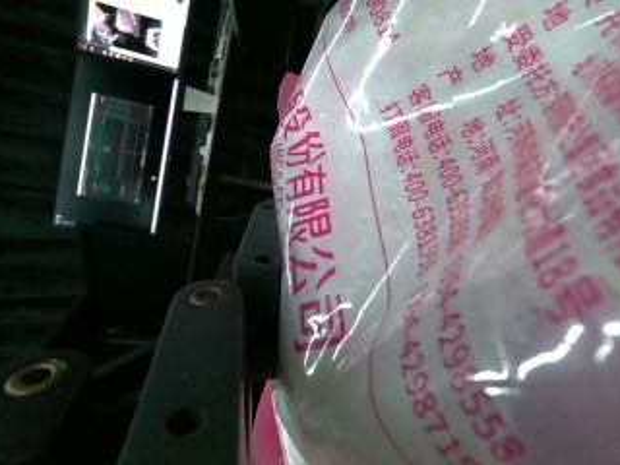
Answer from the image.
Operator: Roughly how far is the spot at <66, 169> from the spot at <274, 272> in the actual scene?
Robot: Approximately 1.8 m.
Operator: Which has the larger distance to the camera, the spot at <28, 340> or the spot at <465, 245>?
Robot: The spot at <28, 340>.
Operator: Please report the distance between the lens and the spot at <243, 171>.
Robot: Its depth is about 1.7 m.
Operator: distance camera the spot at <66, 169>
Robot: 1.6 m, roughly.
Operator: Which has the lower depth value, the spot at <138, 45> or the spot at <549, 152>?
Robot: the spot at <549, 152>
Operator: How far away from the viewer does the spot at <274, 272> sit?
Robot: Roughly 0.1 m from the viewpoint.
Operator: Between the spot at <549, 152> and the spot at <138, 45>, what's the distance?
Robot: Somewhere around 1.8 m.
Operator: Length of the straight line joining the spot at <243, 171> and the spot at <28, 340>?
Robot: Roughly 1.3 m in a straight line.
